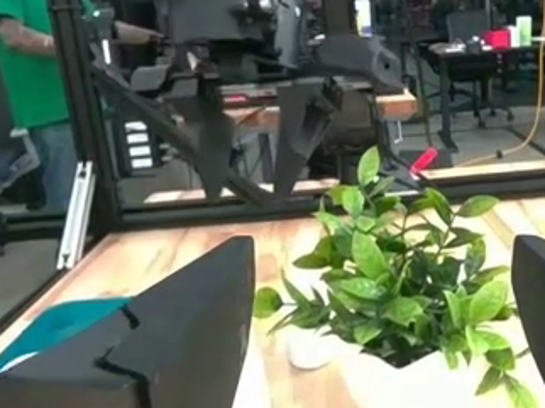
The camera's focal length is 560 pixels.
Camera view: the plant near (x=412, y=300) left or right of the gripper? Right
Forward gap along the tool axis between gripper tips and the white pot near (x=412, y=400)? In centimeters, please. 15.7 cm
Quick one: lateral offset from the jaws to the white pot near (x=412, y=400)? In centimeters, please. Right: 2.9 cm
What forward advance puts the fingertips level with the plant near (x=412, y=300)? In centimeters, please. 16.5 cm
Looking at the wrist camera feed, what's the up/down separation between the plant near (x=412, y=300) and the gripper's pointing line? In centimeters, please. Down: 11.6 cm
